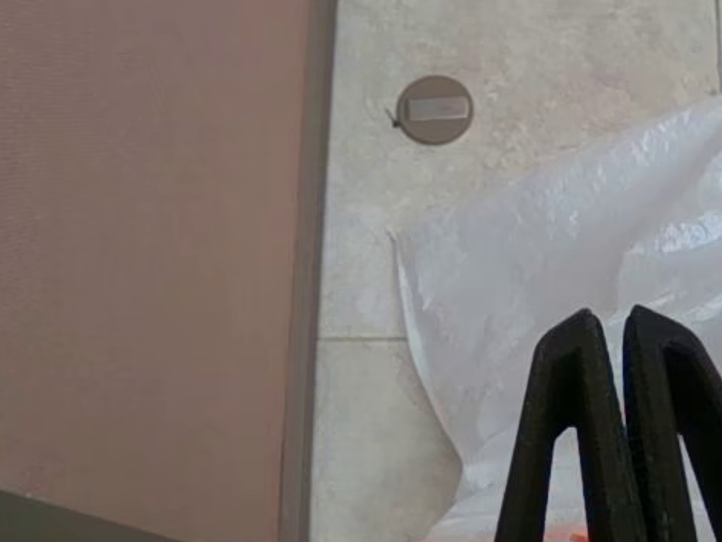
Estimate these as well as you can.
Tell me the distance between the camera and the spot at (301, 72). Somewhere near 73 cm.
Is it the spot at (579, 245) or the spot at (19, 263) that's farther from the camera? It would be the spot at (579, 245).
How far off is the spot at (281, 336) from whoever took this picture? I'd say 65 cm.
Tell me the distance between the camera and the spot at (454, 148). 79 cm or so.
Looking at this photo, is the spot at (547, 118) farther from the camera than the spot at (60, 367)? Yes.
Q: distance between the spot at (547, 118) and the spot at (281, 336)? roughly 28 cm
